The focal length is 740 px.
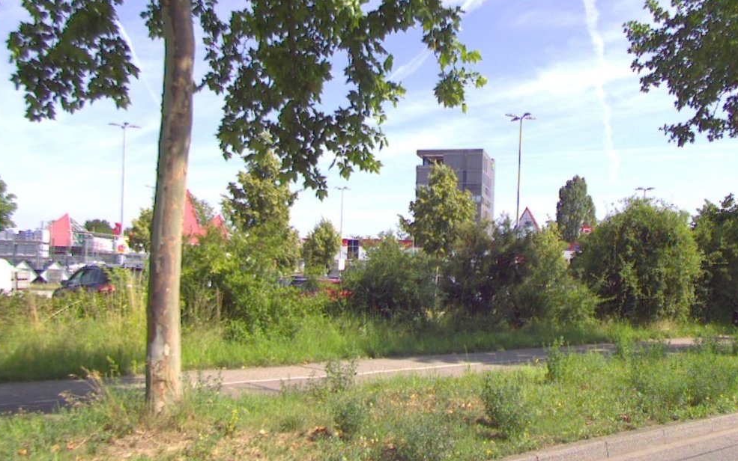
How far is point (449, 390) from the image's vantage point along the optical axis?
857 cm

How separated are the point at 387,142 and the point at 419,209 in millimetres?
20926

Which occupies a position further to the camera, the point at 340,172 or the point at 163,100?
the point at 340,172

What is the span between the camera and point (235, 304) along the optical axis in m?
15.0

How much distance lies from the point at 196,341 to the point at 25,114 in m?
5.48

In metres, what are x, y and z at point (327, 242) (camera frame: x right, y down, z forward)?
(-2.84, 0.90, 52.74)

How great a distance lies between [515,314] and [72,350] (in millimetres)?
12572

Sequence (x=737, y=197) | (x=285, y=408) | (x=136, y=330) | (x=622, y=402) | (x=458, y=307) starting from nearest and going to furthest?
1. (x=285, y=408)
2. (x=622, y=402)
3. (x=136, y=330)
4. (x=458, y=307)
5. (x=737, y=197)

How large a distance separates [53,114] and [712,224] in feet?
75.8

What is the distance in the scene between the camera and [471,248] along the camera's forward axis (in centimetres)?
1996

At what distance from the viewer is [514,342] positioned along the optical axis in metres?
17.8

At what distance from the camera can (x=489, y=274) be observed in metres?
20.0

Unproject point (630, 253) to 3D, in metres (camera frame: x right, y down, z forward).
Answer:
(8.08, 0.68, 22.62)

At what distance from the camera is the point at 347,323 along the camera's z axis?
658 inches

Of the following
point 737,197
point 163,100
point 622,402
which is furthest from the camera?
point 737,197

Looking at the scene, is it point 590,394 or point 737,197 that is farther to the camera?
point 737,197

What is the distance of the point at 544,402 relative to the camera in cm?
811

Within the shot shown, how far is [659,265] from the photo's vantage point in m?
22.6

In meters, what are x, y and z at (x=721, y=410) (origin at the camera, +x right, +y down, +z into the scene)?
(4.02, 1.97, 8.17)

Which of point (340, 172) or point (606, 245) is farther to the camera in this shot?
point (606, 245)

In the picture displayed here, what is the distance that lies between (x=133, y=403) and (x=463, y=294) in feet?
44.4

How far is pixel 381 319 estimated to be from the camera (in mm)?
17248

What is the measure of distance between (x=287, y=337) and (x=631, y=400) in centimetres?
795
